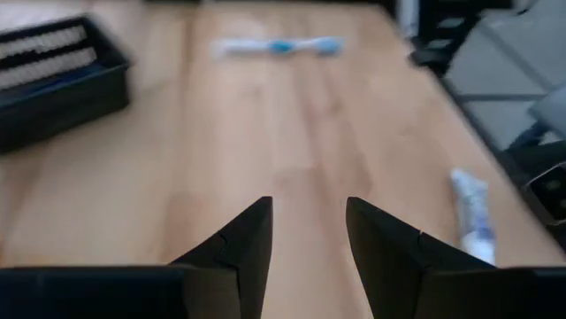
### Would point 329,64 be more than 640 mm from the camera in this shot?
no

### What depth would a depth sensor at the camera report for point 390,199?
around 265 mm

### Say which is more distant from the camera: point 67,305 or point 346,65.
point 346,65

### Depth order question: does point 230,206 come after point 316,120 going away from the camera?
no

